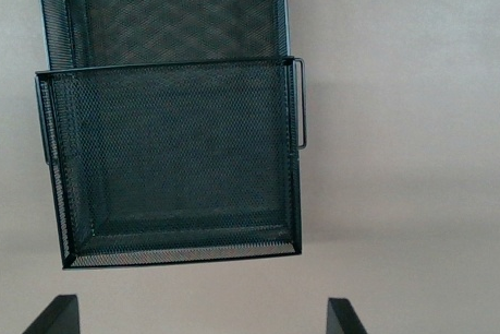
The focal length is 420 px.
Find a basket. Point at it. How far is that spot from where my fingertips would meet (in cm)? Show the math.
Where the fingertips would meet: pixel (207, 308), depth: about 16.4 cm
Basket: pixel (170, 90), depth: about 54.5 cm
Ahead = object depth - fingertip depth = 54.5 - 16.4 = 38.1 cm
Right of the fingertips: about -7.2 cm
Down from the fingertips: about -14.3 cm
Distance = sqrt(ahead^2 + right^2 + down^2) = sqrt(38.1^2 + (-7.2)^2 + (-14.3)^2) = 41.3 cm
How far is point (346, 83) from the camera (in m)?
0.556
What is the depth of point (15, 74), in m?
0.545
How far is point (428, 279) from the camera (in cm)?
60.2
